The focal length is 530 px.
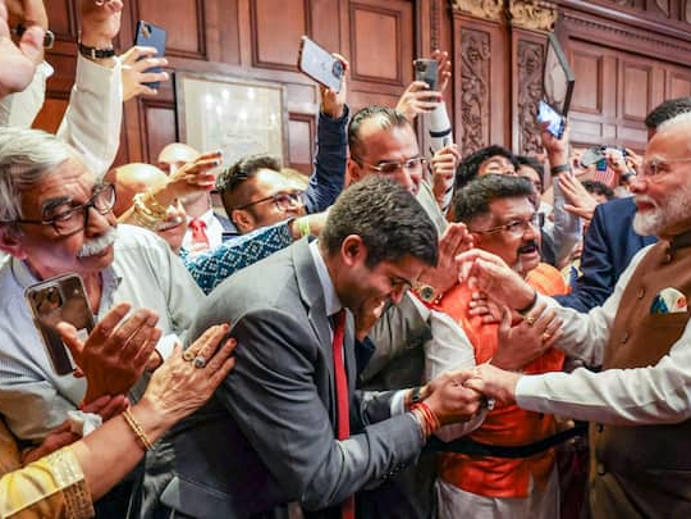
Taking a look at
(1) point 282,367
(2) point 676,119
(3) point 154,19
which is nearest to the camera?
(1) point 282,367

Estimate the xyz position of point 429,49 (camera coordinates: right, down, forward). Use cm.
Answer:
(73, -184, 472)

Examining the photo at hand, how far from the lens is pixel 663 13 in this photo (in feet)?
20.7

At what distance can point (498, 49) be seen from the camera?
5.21m

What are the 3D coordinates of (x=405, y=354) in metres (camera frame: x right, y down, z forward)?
(0.18, 0.29, 1.61)

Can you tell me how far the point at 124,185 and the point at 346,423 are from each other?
1725 millimetres

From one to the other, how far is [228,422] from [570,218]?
2279 mm

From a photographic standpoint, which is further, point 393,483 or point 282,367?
point 393,483

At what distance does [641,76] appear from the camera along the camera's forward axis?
6.36 meters

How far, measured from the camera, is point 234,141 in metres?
3.76

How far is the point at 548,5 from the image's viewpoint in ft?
17.6

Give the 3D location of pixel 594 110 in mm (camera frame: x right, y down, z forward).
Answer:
(2761, -1652, 6080)

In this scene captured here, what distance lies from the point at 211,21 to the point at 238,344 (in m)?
3.28

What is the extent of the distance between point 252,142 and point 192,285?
8.53 feet

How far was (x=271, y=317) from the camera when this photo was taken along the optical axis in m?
1.07

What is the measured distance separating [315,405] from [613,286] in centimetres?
143

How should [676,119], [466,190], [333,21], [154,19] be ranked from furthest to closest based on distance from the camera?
[333,21] → [154,19] → [466,190] → [676,119]

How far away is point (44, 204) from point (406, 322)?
0.96 meters

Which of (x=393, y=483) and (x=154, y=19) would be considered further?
(x=154, y=19)

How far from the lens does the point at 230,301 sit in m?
1.12

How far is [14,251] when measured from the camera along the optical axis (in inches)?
43.6

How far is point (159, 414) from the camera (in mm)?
972

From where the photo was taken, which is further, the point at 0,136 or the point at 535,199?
the point at 535,199
